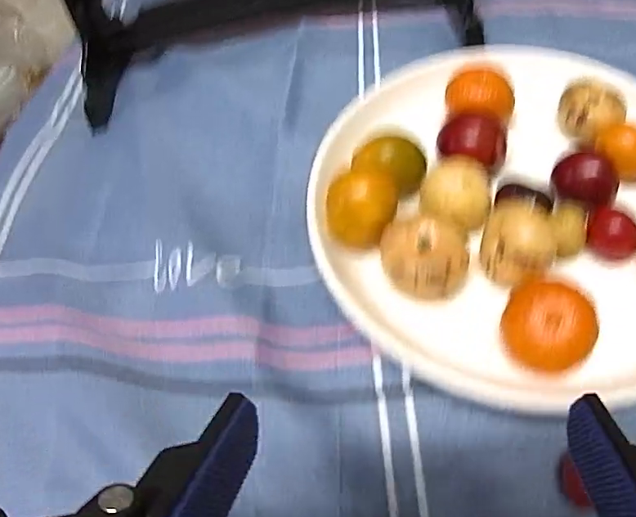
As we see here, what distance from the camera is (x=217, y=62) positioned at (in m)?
0.427

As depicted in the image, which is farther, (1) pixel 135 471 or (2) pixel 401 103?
(2) pixel 401 103

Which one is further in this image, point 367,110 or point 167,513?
point 367,110

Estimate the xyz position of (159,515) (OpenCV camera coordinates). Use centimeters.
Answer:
(-2.8, 4.2, 7.4)

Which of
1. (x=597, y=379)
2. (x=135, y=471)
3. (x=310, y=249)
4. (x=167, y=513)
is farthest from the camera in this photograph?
(x=310, y=249)

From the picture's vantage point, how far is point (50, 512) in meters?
0.223

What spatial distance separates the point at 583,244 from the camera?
23.4 centimetres

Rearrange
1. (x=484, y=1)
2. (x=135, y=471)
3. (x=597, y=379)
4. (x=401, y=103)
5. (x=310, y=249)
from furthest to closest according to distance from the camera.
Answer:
1. (x=484, y=1)
2. (x=401, y=103)
3. (x=310, y=249)
4. (x=135, y=471)
5. (x=597, y=379)

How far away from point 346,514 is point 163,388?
11.6 centimetres

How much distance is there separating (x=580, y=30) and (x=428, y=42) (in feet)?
0.452

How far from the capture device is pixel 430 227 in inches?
9.38

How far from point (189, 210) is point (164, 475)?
0.833 feet

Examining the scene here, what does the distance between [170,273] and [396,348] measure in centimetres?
15.2

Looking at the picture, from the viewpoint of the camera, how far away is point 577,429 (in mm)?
100

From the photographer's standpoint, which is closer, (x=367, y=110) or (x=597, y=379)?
(x=597, y=379)

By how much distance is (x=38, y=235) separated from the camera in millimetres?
339

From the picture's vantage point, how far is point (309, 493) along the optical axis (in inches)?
8.36

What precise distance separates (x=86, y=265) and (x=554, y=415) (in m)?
0.296

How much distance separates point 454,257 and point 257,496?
0.483 ft

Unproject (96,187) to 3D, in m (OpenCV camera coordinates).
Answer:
(-0.173, -0.054, 0.360)

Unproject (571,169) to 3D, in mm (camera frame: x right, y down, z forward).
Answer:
(135, -49, 243)

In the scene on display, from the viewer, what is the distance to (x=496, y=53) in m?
0.318

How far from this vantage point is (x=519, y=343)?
200 mm
